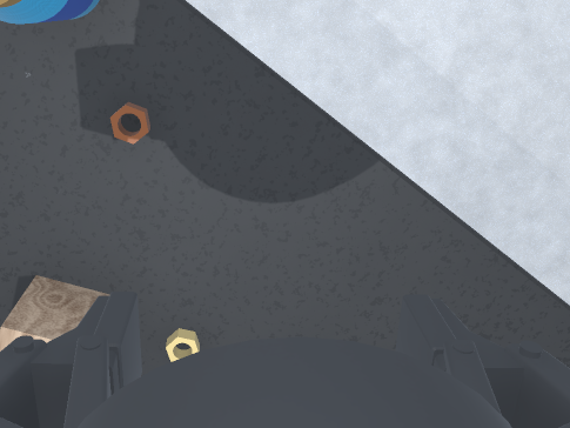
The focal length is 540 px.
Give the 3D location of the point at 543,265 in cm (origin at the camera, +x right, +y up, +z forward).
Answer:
(64.7, -12.8, 144.9)

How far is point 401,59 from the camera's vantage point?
1.219m

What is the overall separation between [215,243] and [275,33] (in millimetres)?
928

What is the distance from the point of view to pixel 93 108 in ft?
0.970

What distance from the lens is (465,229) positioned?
1.144ft

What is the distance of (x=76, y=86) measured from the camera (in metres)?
0.290

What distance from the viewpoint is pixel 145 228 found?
0.325m

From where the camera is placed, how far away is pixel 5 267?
1.063 feet

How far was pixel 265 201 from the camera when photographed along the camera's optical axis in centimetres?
32.7

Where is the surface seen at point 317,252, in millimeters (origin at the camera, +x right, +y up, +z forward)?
(20, -24, 343)

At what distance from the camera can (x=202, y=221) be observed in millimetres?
327
